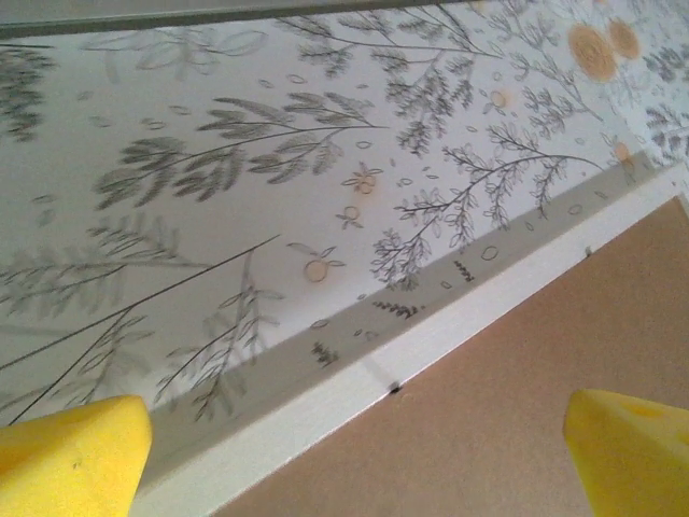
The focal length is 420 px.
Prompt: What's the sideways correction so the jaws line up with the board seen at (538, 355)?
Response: Right 8.2 cm.

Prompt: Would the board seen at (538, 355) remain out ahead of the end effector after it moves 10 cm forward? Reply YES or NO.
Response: NO.

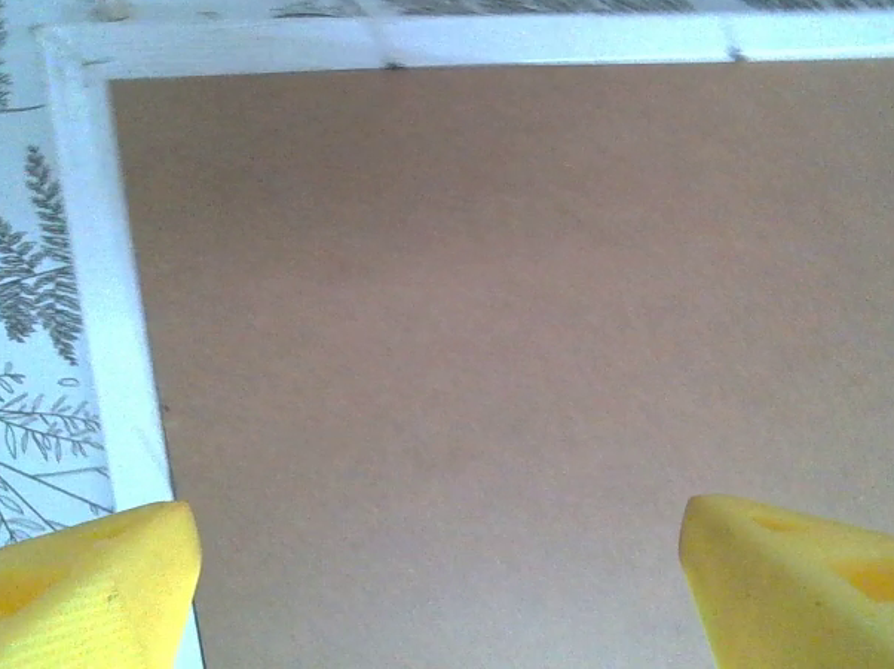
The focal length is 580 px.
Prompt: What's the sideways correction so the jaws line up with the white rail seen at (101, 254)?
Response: Left 9.8 cm.

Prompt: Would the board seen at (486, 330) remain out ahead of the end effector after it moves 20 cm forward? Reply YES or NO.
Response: NO.

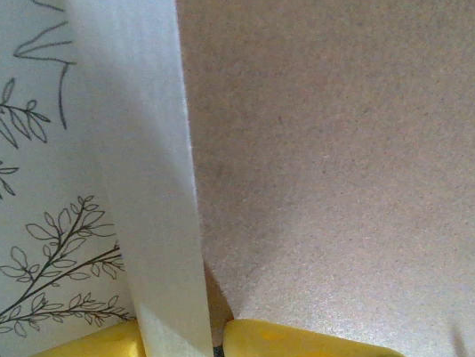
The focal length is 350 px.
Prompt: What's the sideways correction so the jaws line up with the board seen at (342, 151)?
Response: Right 3.2 cm.

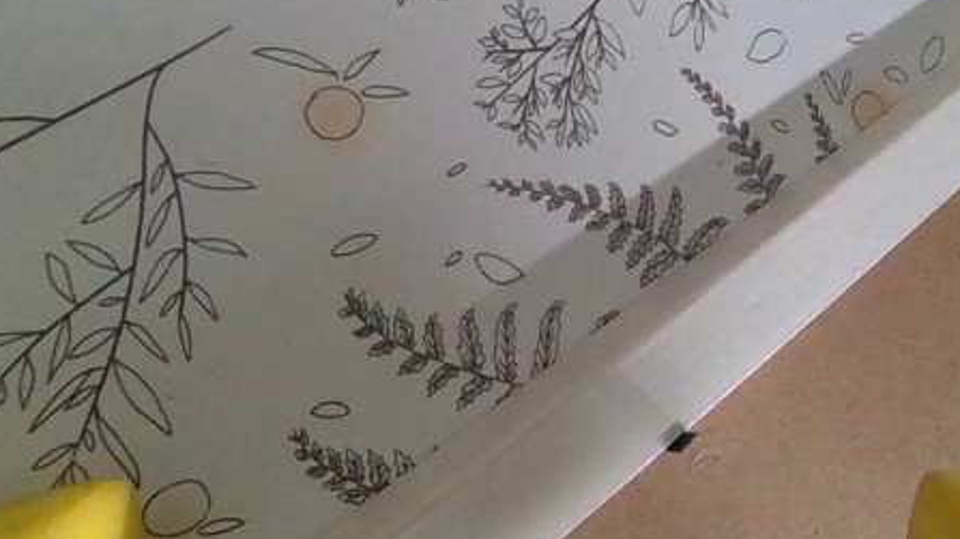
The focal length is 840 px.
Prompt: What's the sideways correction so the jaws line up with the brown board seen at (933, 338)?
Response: Right 8.0 cm.

